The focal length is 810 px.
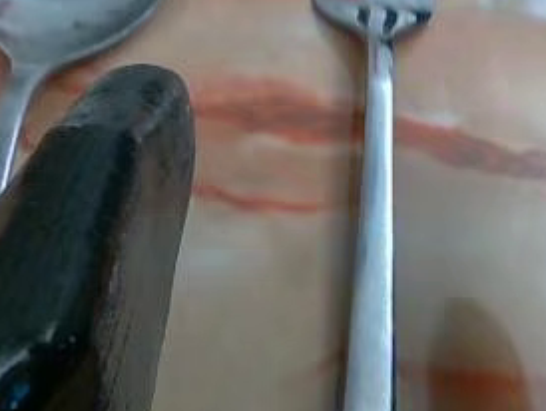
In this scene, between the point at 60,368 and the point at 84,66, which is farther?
the point at 84,66

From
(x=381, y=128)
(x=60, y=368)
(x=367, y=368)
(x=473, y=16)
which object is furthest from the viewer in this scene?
(x=473, y=16)

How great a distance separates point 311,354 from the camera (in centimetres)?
11.5

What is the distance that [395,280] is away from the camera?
0.122 metres

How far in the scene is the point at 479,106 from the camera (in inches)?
5.61

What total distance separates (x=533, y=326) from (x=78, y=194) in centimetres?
7.7

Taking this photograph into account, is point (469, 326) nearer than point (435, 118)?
Yes

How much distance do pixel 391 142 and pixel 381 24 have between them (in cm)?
2.7

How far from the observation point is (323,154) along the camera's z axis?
0.134m

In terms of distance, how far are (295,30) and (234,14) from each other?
0.012 meters

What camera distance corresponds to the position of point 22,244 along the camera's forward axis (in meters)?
0.063

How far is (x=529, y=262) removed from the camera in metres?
0.125

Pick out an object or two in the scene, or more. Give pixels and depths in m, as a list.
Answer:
- fork (373, 160): 0.131 m

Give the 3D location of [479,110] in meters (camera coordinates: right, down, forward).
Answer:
(0.036, -0.017, 0.142)

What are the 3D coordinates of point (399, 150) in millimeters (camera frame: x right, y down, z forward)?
(21, -9, 136)

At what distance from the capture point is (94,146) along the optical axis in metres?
0.073

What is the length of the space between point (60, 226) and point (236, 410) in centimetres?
5.3

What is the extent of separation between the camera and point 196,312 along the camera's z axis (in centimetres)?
11.7
